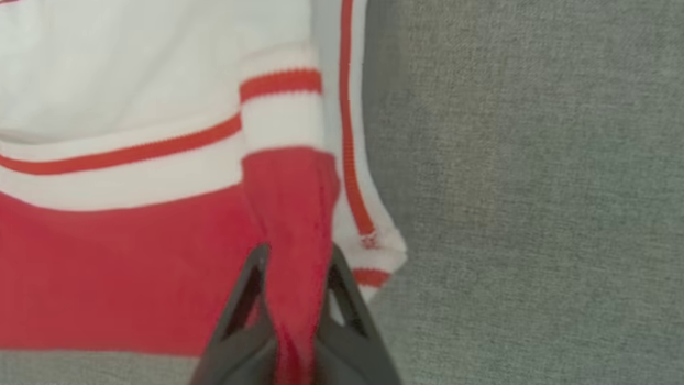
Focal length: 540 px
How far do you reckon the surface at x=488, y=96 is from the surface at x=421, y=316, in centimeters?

7.7

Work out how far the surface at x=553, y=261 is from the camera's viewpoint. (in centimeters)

18.6

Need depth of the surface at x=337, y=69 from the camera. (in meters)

0.171

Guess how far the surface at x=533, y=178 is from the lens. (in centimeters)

18.5

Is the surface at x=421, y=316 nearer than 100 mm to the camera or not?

no

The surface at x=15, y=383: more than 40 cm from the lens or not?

no

